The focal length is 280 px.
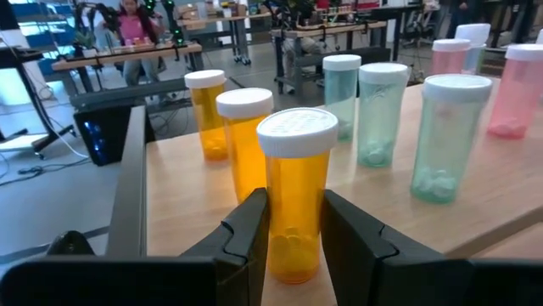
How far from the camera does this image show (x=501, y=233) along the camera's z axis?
121 mm

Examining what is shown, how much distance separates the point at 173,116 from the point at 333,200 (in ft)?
9.514

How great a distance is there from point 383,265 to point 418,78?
4.413m

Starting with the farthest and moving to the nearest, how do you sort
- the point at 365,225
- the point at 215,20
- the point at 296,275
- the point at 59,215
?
the point at 215,20
the point at 59,215
the point at 296,275
the point at 365,225

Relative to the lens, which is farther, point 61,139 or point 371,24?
point 371,24

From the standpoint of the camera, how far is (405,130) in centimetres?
21.5

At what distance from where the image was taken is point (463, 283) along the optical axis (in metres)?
0.037

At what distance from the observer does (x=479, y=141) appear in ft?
0.628

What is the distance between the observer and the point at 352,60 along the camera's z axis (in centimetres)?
18.5

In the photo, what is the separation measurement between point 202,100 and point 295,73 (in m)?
3.190

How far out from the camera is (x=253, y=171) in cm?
13.7

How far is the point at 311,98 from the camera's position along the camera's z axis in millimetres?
3391

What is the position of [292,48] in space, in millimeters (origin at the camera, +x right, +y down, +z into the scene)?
(222, -1259, 3223)

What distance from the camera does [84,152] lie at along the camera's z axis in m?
2.441

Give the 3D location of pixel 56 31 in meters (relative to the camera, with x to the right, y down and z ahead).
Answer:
(-2.200, -1.251, 2.758)

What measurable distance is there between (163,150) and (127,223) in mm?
139
